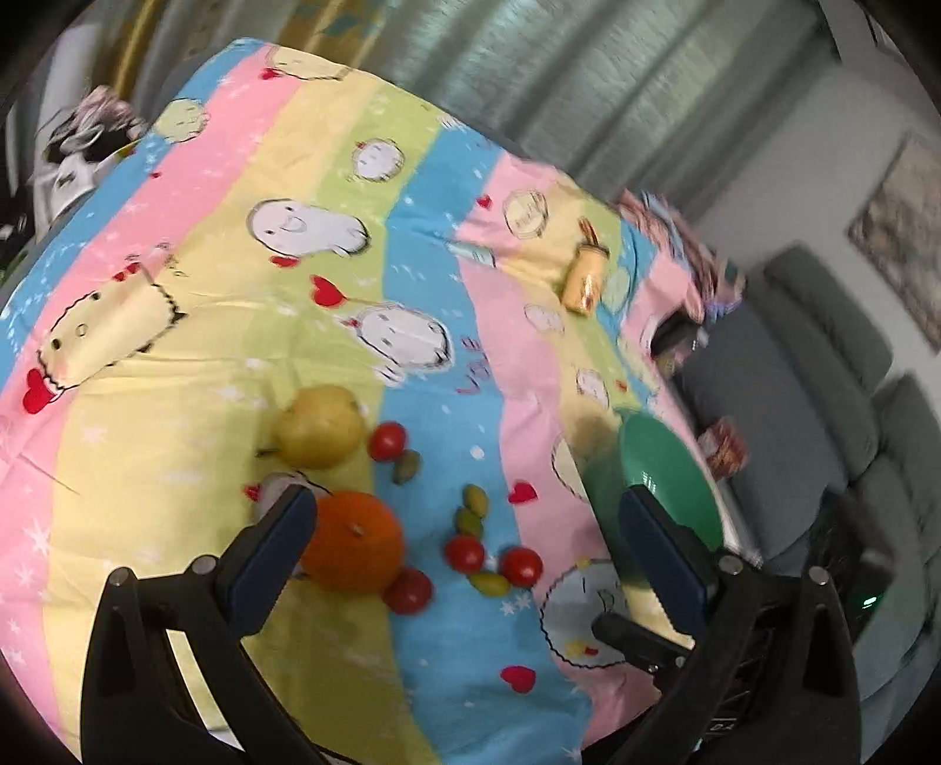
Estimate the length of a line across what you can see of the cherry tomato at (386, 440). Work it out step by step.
Physical size ≈ 3.1 cm
Opposite edges: (386, 421), (386, 461)
Apparent size = 461 − 421 = 40 px
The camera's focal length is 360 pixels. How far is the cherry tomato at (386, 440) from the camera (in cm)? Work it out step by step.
Distance from the camera = focal length × physical size / apparent size = 360 × 3.1 / 40 = 27.9 cm
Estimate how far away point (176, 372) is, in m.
0.187
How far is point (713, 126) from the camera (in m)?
0.895
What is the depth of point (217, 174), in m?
0.336
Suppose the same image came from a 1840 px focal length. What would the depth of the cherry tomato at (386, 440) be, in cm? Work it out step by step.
Distance from the camera = focal length × physical size / apparent size = 1840 × 3.1 / 40 = 142.6 cm
